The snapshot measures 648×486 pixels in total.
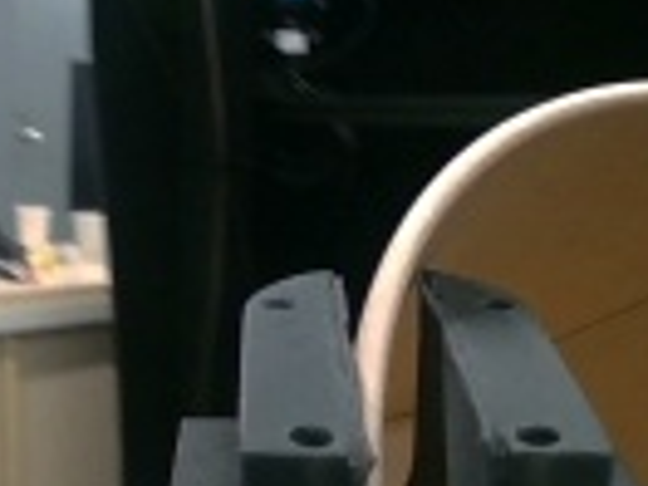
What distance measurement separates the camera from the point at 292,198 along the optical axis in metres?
1.668

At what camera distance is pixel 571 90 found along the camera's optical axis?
1365mm

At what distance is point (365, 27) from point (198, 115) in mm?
279

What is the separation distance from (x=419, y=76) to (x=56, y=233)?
988 millimetres

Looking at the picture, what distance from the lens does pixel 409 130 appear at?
1.537 m

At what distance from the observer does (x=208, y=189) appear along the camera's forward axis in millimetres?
1593

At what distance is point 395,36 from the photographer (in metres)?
1.565

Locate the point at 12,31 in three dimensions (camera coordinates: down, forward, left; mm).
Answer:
(-947, 4755, 1405)

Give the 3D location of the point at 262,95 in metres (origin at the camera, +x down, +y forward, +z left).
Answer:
(-0.221, 1.619, 0.095)

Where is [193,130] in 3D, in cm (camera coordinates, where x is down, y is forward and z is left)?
(-16.6, 157.4, 19.4)

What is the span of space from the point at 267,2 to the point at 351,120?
0.708 ft

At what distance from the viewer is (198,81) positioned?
5.119 feet

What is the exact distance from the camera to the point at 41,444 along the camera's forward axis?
178.3 centimetres

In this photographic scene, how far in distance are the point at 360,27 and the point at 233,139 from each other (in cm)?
25.2

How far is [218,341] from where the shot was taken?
1633 mm

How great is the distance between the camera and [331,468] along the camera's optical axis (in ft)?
0.256
